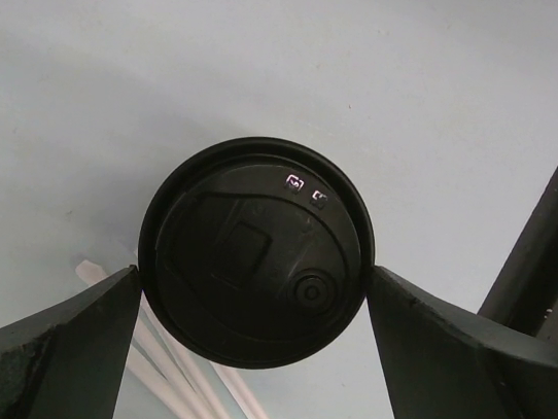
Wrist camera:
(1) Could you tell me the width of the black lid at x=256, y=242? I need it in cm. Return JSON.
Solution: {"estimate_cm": 8.6}
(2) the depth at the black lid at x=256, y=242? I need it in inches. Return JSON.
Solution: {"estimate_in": 5.5}
